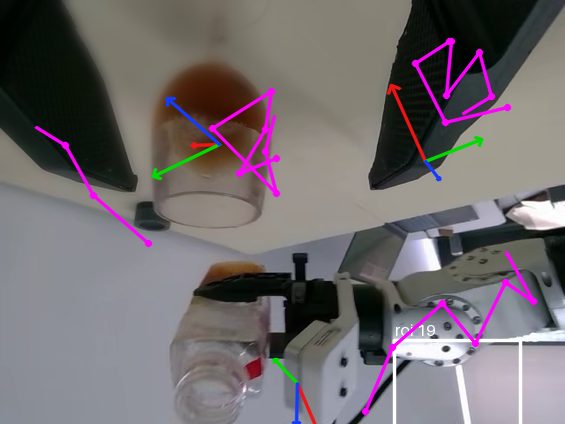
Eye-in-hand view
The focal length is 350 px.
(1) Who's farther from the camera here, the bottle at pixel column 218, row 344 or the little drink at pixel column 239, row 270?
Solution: little drink
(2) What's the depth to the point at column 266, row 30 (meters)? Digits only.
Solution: 0.271
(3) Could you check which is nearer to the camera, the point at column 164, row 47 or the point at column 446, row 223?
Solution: point at column 164, row 47
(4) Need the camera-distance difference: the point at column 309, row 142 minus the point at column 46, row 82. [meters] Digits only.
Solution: 0.356
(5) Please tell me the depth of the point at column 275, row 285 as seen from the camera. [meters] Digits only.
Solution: 0.242
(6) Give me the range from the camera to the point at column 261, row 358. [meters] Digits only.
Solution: 0.199
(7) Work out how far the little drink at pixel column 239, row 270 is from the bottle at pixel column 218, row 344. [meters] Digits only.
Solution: 0.073
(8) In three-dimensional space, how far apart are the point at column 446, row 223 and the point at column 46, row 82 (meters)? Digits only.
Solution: 0.988
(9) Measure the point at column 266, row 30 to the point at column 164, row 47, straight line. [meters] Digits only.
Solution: 0.086
